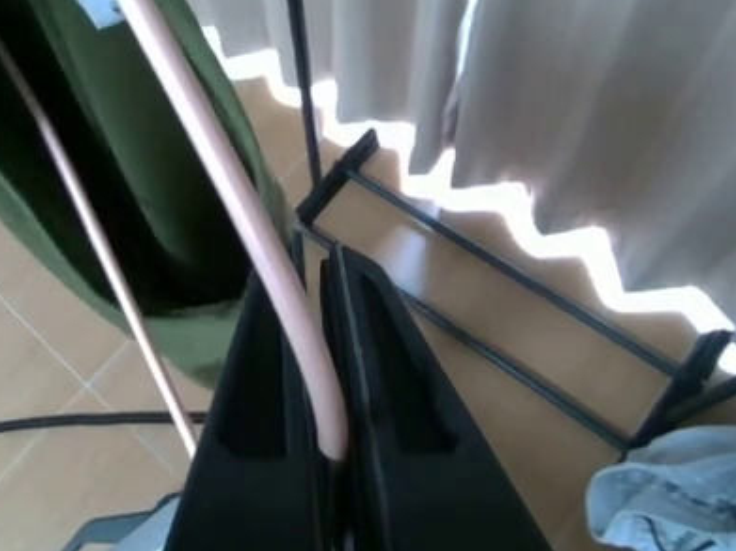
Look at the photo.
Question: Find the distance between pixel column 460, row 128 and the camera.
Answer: 112.6 cm

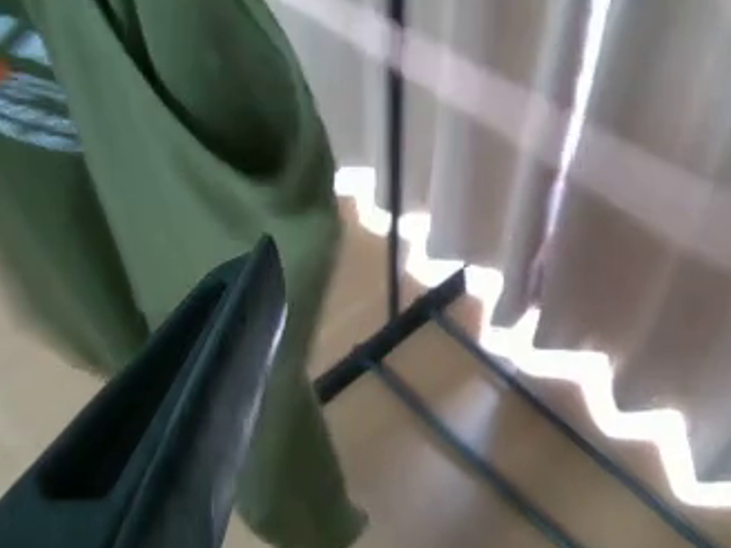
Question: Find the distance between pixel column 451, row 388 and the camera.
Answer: 133.2 cm

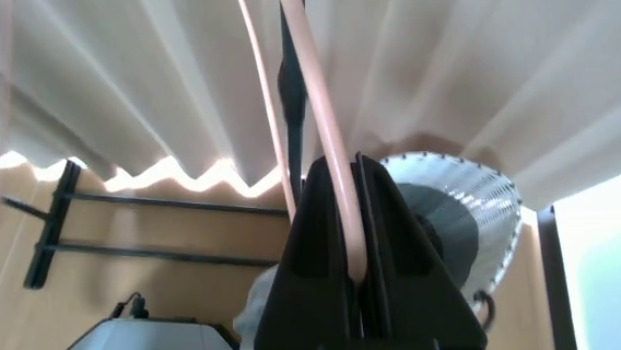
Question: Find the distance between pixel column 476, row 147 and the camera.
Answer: 87.5 cm

